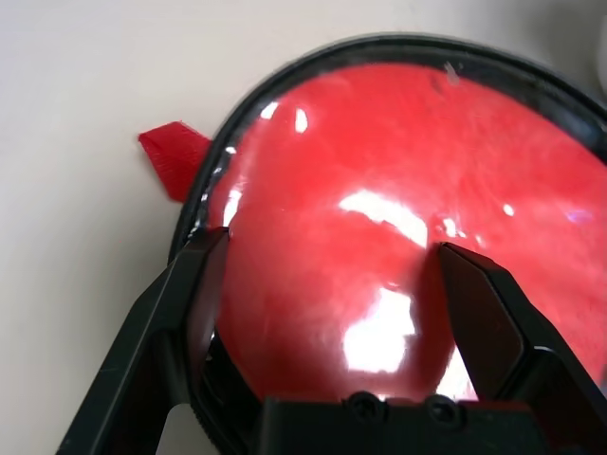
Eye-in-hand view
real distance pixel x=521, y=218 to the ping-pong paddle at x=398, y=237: 4.7 cm
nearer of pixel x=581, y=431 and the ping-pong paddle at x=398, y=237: pixel x=581, y=431
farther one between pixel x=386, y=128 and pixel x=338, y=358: pixel x=386, y=128
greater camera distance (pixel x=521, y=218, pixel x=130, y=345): pixel x=521, y=218
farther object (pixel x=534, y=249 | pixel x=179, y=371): pixel x=534, y=249
